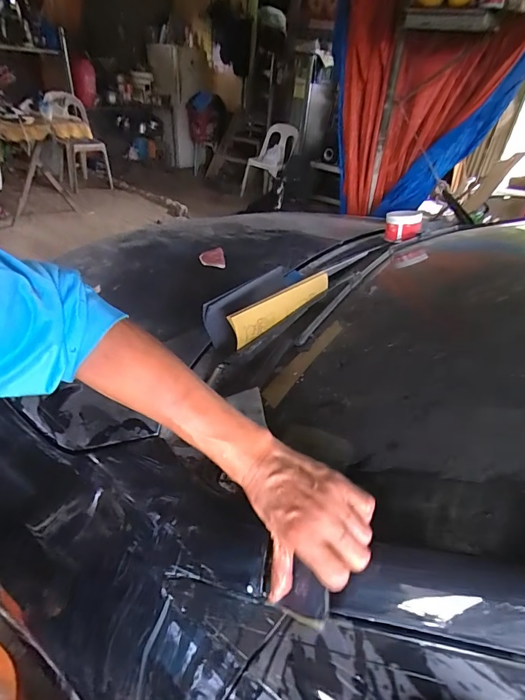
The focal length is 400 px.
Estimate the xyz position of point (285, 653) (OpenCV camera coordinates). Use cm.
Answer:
(2.2, 28.9, 38.0)

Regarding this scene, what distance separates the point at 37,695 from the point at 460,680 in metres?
1.212

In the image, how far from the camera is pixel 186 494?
0.474 m

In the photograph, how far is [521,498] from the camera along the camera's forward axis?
352 millimetres

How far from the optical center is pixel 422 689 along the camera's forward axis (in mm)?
317

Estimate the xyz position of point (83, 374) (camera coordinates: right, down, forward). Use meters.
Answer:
(-0.163, 0.023, 0.364)

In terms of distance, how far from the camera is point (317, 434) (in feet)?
1.710

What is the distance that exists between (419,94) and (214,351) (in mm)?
2454

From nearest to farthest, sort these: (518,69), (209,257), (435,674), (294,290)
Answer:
1. (435,674)
2. (294,290)
3. (209,257)
4. (518,69)

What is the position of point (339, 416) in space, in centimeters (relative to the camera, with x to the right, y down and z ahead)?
(10.1, 8.7, 52.1)

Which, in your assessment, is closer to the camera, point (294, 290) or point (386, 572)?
point (386, 572)

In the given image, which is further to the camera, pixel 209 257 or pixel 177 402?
pixel 209 257

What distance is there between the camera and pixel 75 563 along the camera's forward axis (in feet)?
1.786

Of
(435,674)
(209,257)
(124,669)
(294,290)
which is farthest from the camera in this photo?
(209,257)

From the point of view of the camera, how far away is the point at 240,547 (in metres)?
0.408

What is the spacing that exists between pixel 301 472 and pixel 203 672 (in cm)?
26.1

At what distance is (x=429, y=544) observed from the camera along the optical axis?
343 millimetres

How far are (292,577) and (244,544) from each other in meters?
0.064

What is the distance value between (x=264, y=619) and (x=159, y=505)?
0.170m

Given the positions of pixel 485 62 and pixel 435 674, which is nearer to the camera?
pixel 435 674

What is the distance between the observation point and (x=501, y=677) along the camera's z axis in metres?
0.289

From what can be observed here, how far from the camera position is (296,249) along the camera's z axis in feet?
3.578

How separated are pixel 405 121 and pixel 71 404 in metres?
2.634
